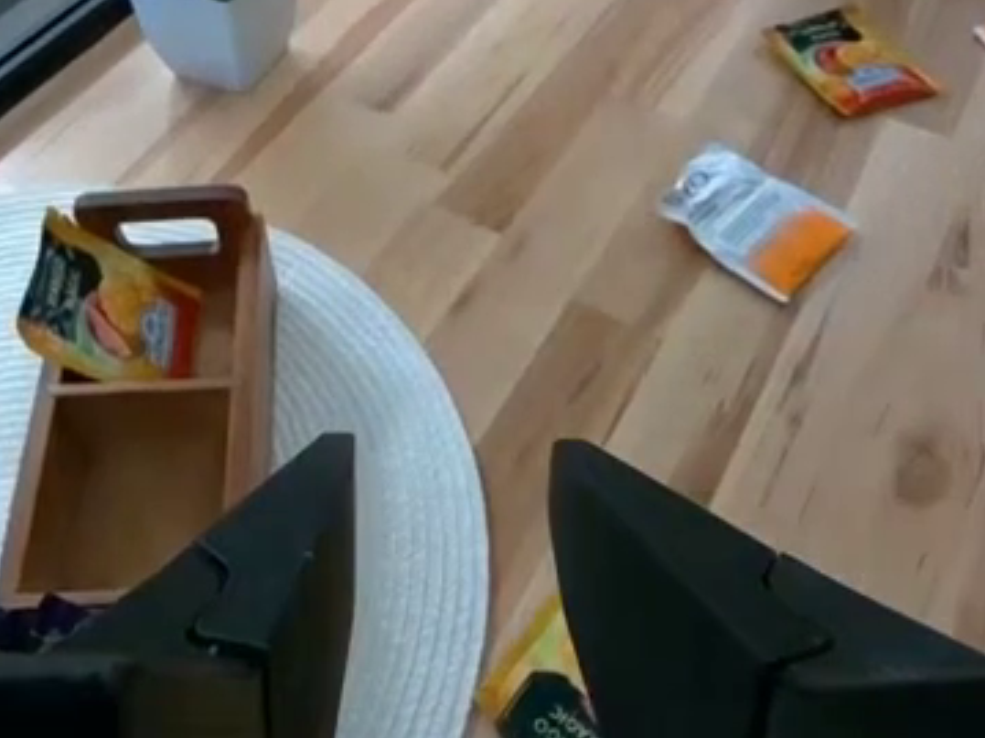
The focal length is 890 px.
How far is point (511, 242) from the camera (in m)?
0.426
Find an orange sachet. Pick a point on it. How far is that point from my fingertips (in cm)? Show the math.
Where the fingertips would meet: at (470, 483), depth ≈ 11.0 cm
Orange sachet: at (111, 300), depth ≈ 35.5 cm
Forward = object depth - fingertip depth = 35.5 - 11.0 = 24.5 cm
Right of the fingertips ≈ -12.1 cm
Down from the fingertips ≈ -3.0 cm
Total distance = √(forward² + right² + down²) = √(24.5² + (-12.1)² + (-3.0)²) = 27.5 cm
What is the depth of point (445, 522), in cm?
33.9
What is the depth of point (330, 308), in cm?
40.4
